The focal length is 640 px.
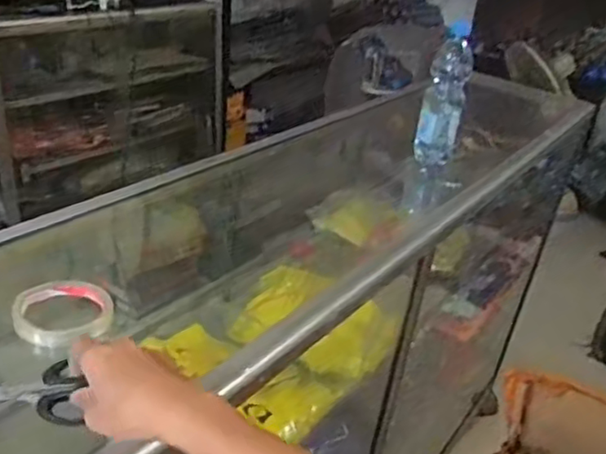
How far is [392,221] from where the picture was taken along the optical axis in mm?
1297

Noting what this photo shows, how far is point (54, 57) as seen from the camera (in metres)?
2.160

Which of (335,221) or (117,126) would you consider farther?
(117,126)

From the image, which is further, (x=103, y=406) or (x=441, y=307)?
(x=441, y=307)

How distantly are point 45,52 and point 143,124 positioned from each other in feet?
1.942

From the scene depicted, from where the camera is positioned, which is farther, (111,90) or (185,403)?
(111,90)

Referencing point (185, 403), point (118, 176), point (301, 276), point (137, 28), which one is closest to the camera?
point (185, 403)

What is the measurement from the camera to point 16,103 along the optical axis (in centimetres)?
223.8

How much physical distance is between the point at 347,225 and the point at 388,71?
1228mm

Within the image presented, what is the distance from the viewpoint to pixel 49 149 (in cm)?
228.0

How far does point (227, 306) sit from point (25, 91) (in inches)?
61.37

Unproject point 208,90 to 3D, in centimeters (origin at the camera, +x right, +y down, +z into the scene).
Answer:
(-40.1, -57.7, 272.5)

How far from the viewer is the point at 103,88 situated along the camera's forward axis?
234.5 centimetres

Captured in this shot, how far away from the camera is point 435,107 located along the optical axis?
1136 mm

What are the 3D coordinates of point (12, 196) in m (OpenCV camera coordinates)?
(-0.921, -0.098, 2.024)

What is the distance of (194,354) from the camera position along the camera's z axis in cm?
88.5

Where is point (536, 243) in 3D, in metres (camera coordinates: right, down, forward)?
(0.691, 0.049, 1.910)

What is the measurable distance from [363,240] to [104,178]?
156.9 centimetres

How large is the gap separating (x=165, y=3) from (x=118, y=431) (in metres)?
2.251

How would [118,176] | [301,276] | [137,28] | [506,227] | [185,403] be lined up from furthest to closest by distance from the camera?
[118,176] > [137,28] > [506,227] > [301,276] > [185,403]

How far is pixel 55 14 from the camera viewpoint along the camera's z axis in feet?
6.936

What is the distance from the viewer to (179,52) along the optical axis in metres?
2.557

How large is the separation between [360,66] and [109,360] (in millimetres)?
2195
